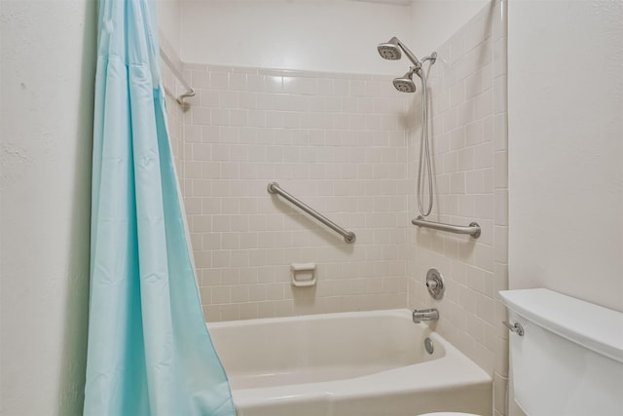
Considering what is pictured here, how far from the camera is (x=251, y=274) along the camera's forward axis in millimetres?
1699

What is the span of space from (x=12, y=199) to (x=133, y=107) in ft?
1.04

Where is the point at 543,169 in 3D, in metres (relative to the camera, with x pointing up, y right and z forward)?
(0.12, 0.69, 0.89)

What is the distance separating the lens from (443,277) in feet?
4.68

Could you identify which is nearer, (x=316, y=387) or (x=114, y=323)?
(x=114, y=323)

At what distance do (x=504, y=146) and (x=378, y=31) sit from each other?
1176mm

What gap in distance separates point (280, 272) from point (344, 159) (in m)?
0.76

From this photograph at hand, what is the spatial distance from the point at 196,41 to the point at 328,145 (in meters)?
0.94

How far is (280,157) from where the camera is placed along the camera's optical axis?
171cm

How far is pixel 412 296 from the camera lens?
1.76 meters

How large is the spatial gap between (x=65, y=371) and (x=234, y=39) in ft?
5.51

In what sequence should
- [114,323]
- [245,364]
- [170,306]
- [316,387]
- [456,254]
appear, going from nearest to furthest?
[114,323] → [170,306] → [316,387] → [456,254] → [245,364]

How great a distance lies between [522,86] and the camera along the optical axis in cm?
97

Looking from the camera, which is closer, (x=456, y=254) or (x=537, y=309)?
(x=537, y=309)

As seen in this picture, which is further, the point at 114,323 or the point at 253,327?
the point at 253,327

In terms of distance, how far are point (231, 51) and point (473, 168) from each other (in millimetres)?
1411

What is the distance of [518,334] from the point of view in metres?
0.82

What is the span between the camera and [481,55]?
1166mm

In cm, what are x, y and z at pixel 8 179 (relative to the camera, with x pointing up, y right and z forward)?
(5, -50, 49)

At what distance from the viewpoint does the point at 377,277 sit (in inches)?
70.9

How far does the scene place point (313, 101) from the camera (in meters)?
1.73

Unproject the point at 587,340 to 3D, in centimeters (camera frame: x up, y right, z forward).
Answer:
(-27, 56, 60)

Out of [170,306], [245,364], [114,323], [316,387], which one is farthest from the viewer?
[245,364]
